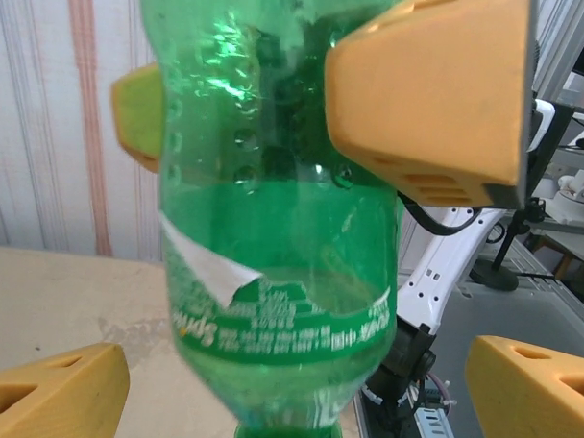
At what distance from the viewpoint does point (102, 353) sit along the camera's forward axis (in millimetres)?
83

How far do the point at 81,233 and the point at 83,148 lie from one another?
0.189 meters

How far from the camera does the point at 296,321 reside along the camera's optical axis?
75 millimetres

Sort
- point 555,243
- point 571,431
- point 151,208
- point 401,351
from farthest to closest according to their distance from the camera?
point 555,243 → point 151,208 → point 401,351 → point 571,431

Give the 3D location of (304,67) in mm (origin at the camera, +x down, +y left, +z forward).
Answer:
(-27, -2, 67)

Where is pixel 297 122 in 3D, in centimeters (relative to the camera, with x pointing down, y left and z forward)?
(-1.8, -0.1, 6.9)

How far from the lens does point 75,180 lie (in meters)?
0.706

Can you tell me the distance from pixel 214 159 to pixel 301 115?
0.018 m

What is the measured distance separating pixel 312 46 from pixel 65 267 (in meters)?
0.744

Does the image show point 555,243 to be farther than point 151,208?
Yes

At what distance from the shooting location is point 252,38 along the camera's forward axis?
6.7 centimetres

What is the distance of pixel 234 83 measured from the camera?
0.224ft

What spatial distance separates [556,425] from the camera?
0.064m

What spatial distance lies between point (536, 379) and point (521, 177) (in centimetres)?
3.7

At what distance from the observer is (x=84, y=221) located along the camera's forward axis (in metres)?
0.749

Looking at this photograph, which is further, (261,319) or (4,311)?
(4,311)

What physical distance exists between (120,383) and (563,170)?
1.490 meters

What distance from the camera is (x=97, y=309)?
0.601 meters

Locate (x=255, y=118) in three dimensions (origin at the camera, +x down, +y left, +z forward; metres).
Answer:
(-0.018, 0.007, 0.069)

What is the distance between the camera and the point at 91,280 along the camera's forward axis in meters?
0.655

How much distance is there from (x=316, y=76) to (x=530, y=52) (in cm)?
3.5

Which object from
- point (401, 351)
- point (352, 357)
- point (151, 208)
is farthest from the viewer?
point (151, 208)

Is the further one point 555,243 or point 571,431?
point 555,243
